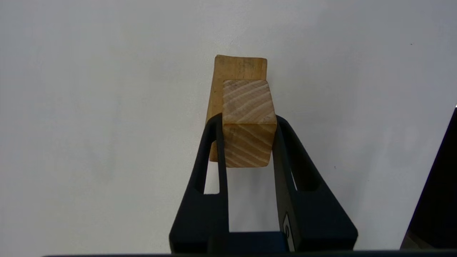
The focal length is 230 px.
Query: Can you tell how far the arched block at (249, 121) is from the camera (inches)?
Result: It's roughly 4 inches from the lens.
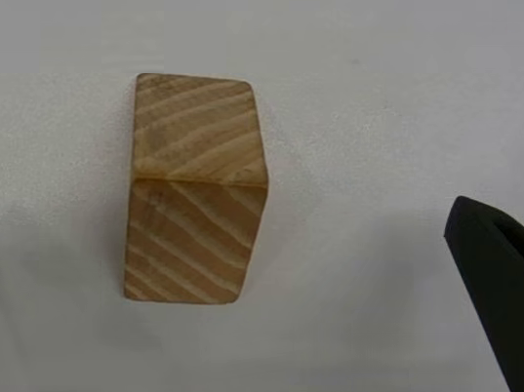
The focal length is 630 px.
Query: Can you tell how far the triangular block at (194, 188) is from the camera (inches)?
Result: It's roughly 4 inches from the lens.
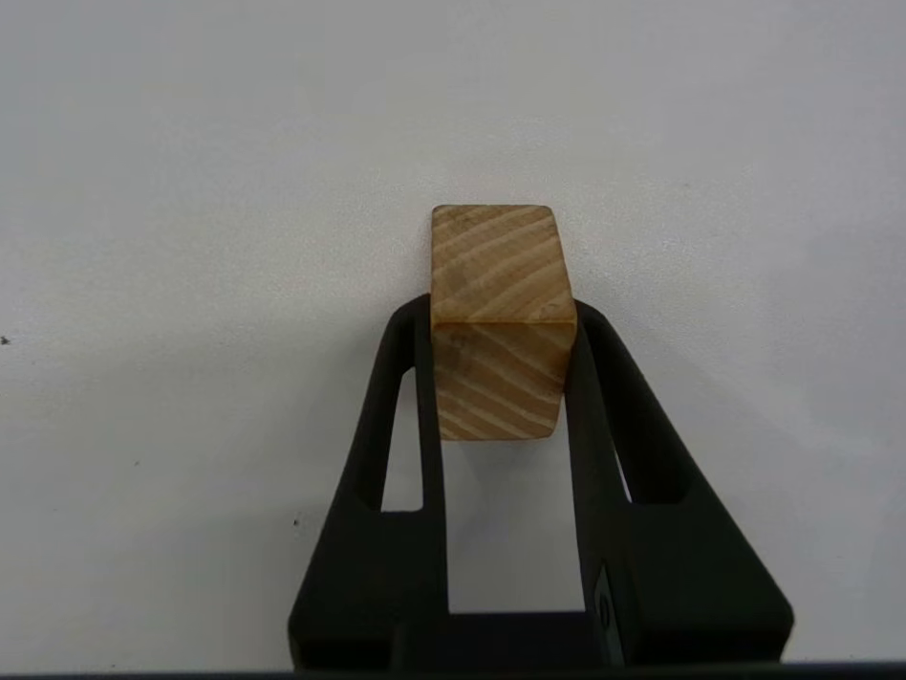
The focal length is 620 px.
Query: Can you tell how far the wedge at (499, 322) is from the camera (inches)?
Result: It's roughly 4 inches from the lens.
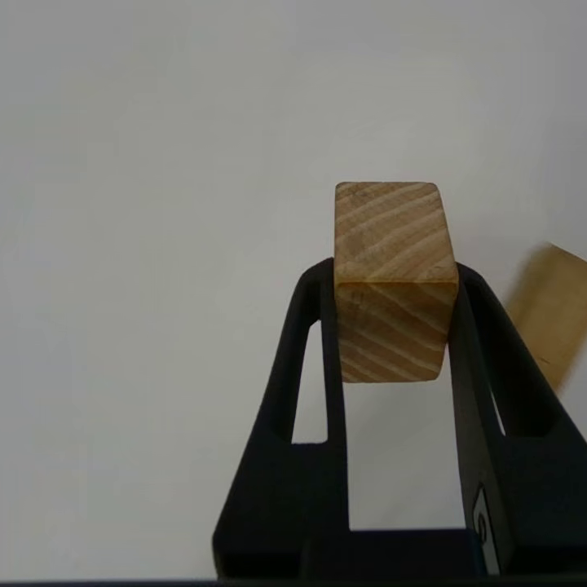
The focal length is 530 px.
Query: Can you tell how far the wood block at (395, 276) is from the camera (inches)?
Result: It's roughly 4 inches from the lens.
